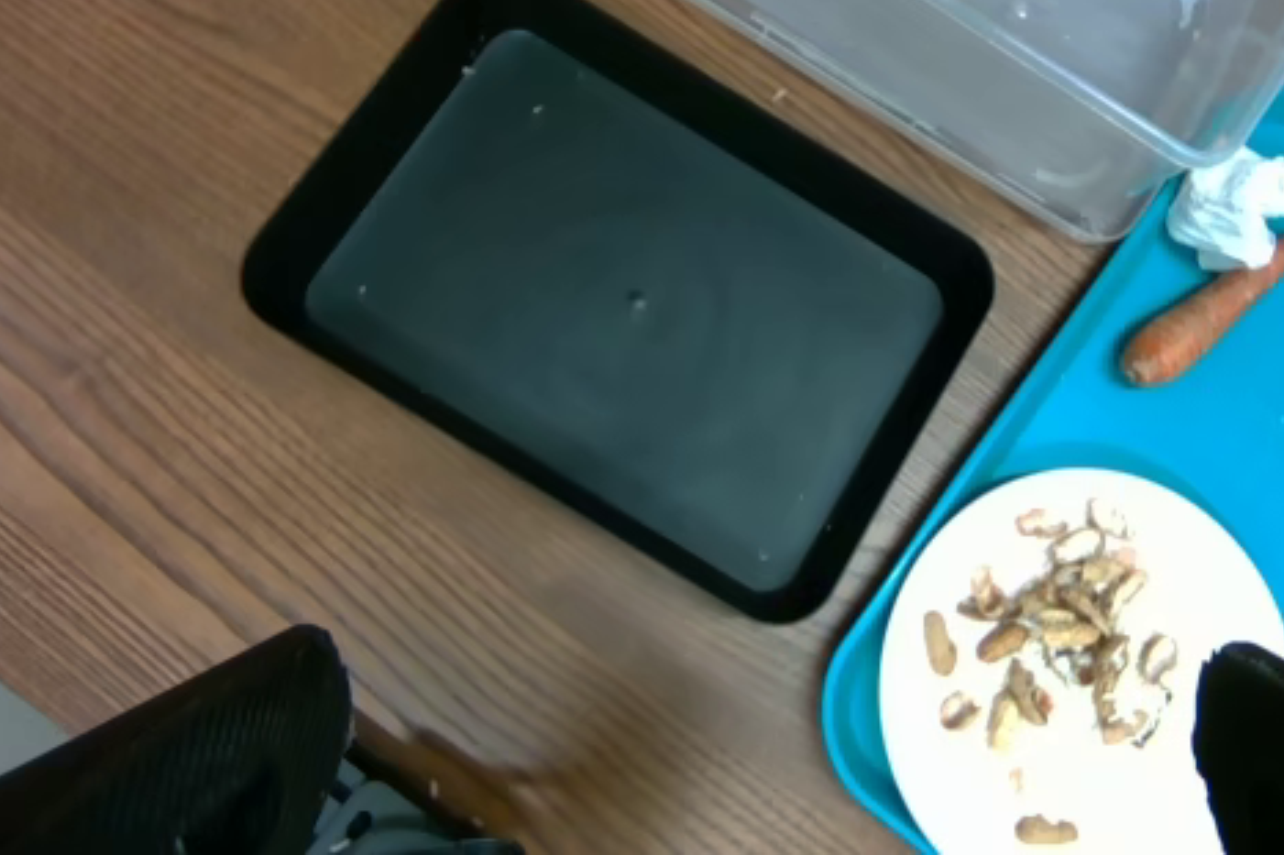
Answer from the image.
To reach the black tray at column 567, row 248, the plate at column 1117, row 787 would have to move horizontally in the image, toward the left.
Along the image's vertical axis, the plate at column 1117, row 787 is displaced from the black tray at column 567, row 248 in this direction: down.
